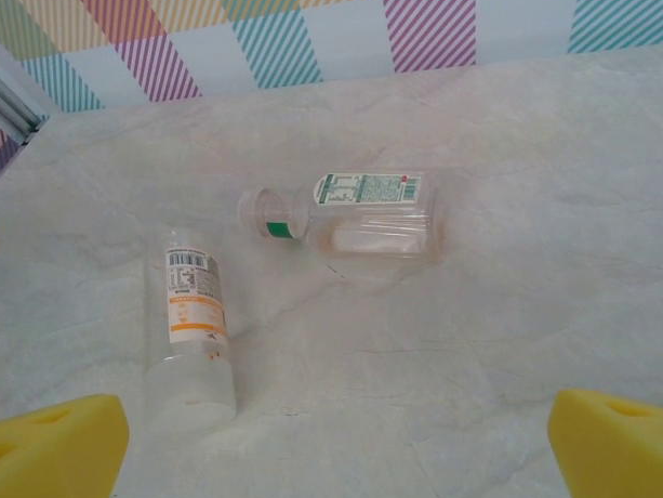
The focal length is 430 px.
[request] Could you tell me how far apart the orange-and-white label @ 194,317 and the surface at 459,136 really are (metres)?
[reply] 0.276m.
[request] how much behind the orange-and-white label @ 194,317 is the surface at 459,136
Use metres.
[reply] 0.101m.
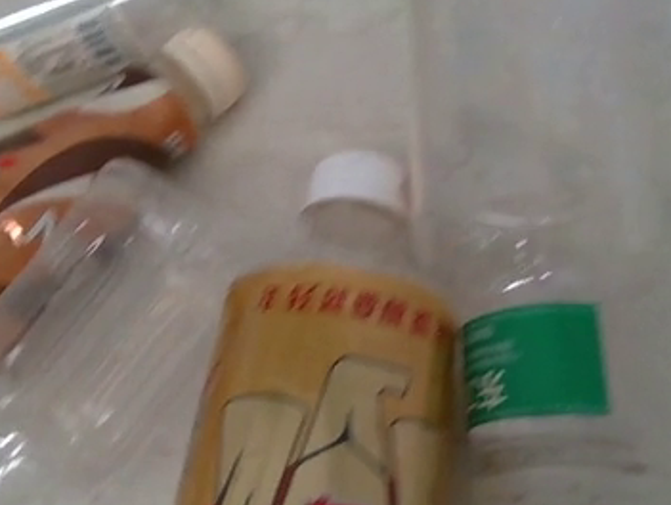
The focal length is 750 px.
[request] Could you tell me how far apart the surface at 517,161 and the surface at 159,125 really are (metres)?
[reply] 0.122m.
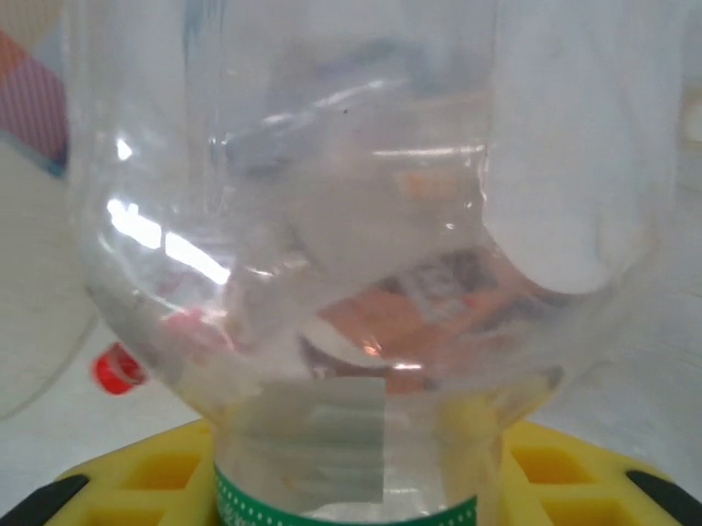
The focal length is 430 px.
[request] Could you tell me how far apart the surface at 669,432 and the surface at 535,445 really are (metres)?
[reply] 0.155m.
